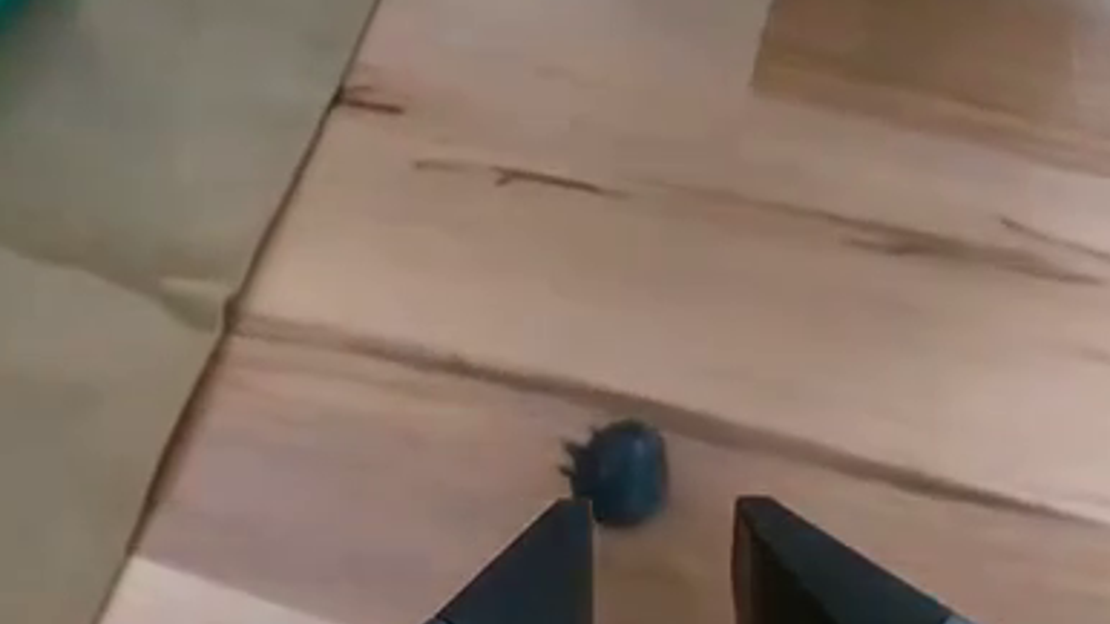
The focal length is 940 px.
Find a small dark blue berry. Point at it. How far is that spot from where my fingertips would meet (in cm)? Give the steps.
Where the fingertips would meet: at (678, 534), depth ≈ 10.9 cm
Small dark blue berry: at (628, 467), depth ≈ 13.5 cm
Forward = object depth - fingertip depth = 13.5 - 10.9 = 2.6 cm
Right of the fingertips ≈ -0.5 cm
Down from the fingertips ≈ -0.5 cm
Distance = √(forward² + right² + down²) = √(2.6² + (-0.5)² + (-0.5)²) = 2.7 cm
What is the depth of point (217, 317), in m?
0.150
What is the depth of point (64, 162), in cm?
15.8
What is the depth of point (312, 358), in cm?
14.9
